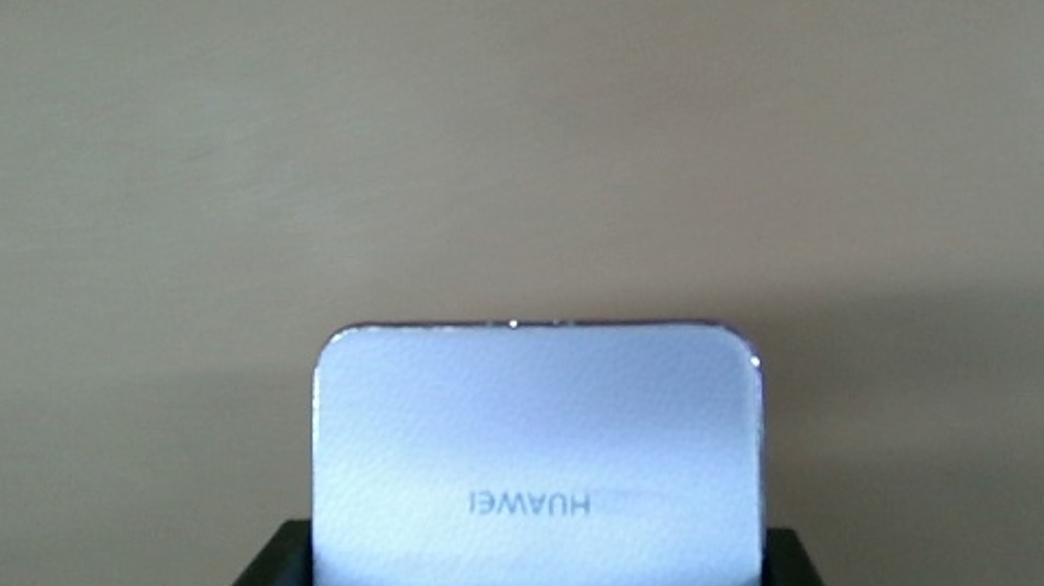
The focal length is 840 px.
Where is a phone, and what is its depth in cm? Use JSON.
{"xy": [539, 491], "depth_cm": 13.6}
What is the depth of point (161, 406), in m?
0.237
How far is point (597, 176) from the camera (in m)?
0.242
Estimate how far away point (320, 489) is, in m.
0.137
